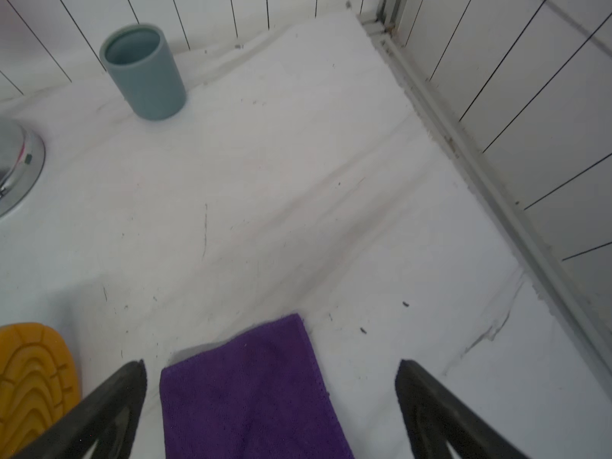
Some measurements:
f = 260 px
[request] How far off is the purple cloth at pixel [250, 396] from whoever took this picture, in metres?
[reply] roughly 0.197 metres
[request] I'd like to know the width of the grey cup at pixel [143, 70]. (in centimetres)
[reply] roughly 7.3 centimetres
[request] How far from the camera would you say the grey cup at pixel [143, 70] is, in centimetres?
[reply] roughly 28.4 centimetres
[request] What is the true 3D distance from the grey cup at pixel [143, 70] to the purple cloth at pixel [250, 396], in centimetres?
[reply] roughly 32.1 centimetres
